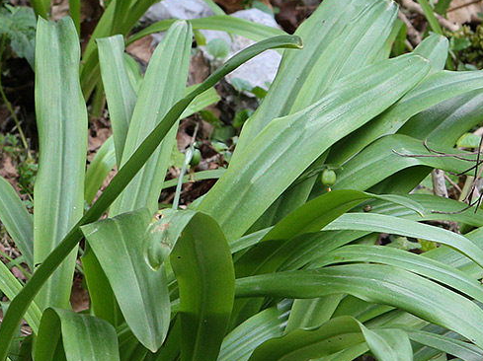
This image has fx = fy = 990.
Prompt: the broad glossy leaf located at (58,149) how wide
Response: ~2.7 centimeters

